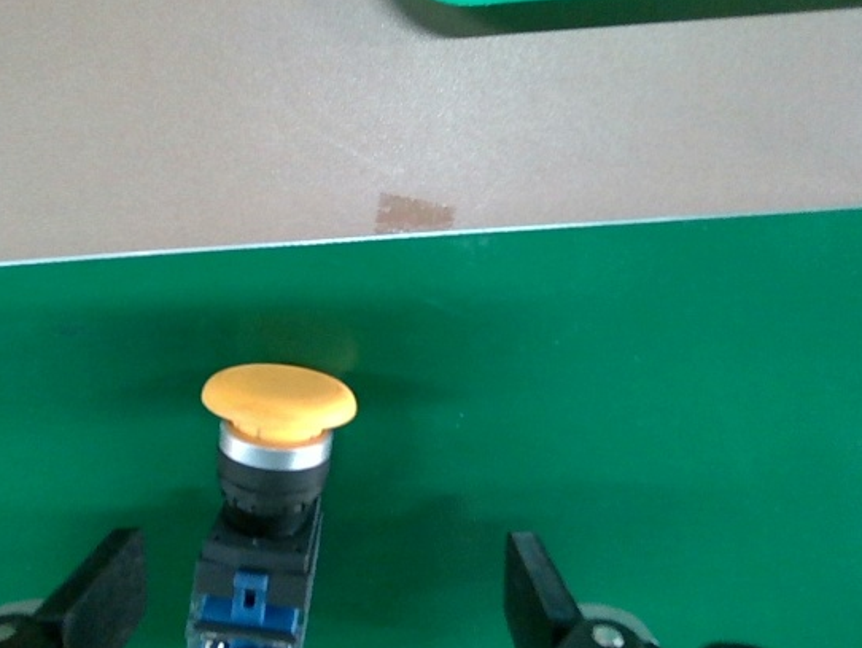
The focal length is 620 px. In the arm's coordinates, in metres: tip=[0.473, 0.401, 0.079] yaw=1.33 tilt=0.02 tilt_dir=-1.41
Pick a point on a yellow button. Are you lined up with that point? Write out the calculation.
Yellow button: at (277, 483)
Where the gripper would land: (335, 519)
Gap right in the image ≈ -0.011 m
Gap up in the image ≈ 0.023 m
Image right, in the arm's axes = (cos(yaw), sin(yaw)) = (cos(1.33), sin(1.33)) = (0.238, 0.971)
Image up, in the arm's axes = (-sin(yaw), cos(yaw)) = (-0.971, 0.238)
Move = gap right * image right + gap up * image up = -0.011 * (0.238, 0.971) + 0.023 * (-0.971, 0.238) = (-0.025, -0.005) m
New position = tip + move = (0.473, 0.401) + (-0.025, -0.005) = (0.448, 0.396) m
Distance to move = sqrt((-0.025)^2 + (-0.005)^2) = 0.025 m
Lined up (within 0.02 m)? 0.025 >= 0.02, so no
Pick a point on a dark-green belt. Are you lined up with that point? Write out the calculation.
Dark-green belt: at (574, 354)
Where the gripper would land: (335, 519)
Gap right in the image ≈ 0.069 m
Gap up in the image ≈ 0.049 m
Image right, in the arm's axes = (cos(yaw), sin(yaw)) = (cos(1.33), sin(1.33)) = (0.238, 0.971)
Image up, in the arm's axes = (-sin(yaw), cos(yaw)) = (-0.971, 0.238)
Move = gap right * image right + gap up * image up = 0.069 * (0.238, 0.971) + 0.049 * (-0.971, 0.238) = (-0.031, 0.079) m
New position = tip + move = (0.473, 0.401) + (-0.031, 0.079) = (0.442, 0.480) m
Distance to move = sqrt((-0.031)^2 + 0.079^2) = 0.085 m
Lined up (within 0.02 m)? 0.085 >= 0.02, so no
